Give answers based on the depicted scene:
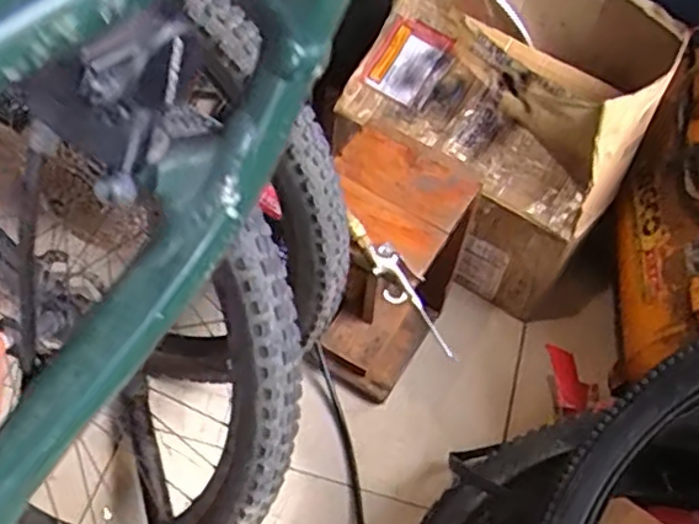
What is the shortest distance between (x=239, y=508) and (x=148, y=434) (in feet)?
1.190

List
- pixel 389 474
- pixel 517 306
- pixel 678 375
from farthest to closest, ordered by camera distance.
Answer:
pixel 517 306 → pixel 389 474 → pixel 678 375

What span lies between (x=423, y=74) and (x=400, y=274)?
412mm

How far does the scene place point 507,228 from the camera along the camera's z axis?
3.695 feet

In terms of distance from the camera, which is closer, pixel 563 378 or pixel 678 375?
pixel 678 375

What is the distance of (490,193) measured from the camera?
1.102m

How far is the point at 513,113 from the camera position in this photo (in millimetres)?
1105

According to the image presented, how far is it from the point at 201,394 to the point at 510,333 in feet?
1.846

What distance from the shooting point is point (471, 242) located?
3.957ft

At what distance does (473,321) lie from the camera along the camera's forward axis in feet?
4.379

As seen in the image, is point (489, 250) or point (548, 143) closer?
point (548, 143)

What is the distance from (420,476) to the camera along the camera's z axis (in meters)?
1.133

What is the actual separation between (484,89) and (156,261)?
0.963 meters

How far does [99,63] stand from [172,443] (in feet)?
3.473

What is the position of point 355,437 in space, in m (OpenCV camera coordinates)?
(0.009, 0.289, 1.167)

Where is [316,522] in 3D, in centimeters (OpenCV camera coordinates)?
(-5.0, 39.9, 109.1)

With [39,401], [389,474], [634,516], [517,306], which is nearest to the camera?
[39,401]

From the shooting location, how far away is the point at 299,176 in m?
0.779

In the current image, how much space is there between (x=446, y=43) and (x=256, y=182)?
969mm

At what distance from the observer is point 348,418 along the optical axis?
1180 millimetres

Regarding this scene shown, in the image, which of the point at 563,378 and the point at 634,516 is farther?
the point at 563,378

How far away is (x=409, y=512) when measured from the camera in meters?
1.105

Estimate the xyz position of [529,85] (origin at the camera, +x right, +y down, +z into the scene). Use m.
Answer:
(0.264, -0.259, 1.024)
